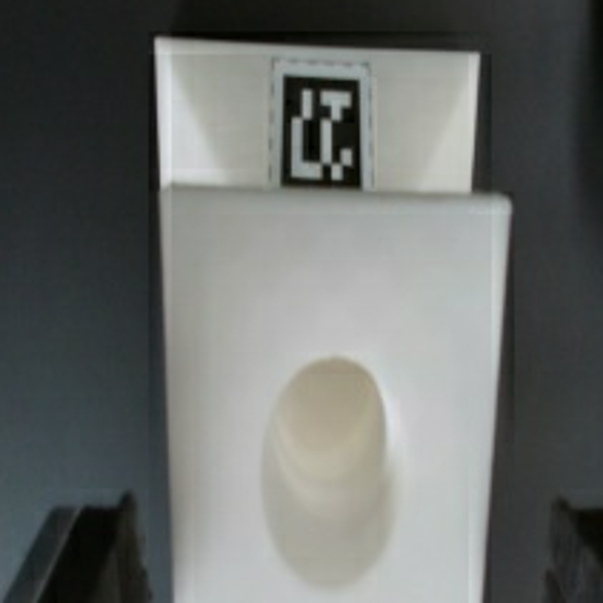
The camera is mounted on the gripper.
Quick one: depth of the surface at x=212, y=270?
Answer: Maybe 2.9 in.
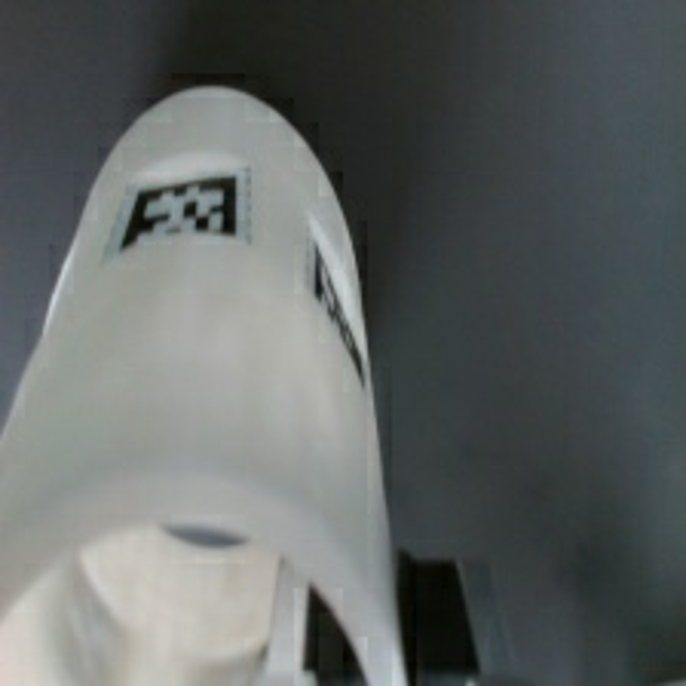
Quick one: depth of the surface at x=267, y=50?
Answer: Maybe 6.0 in.
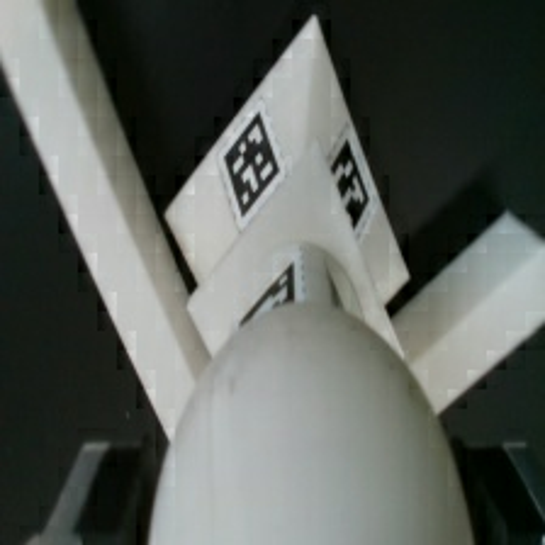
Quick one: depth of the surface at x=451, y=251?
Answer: Maybe 7.8 in.
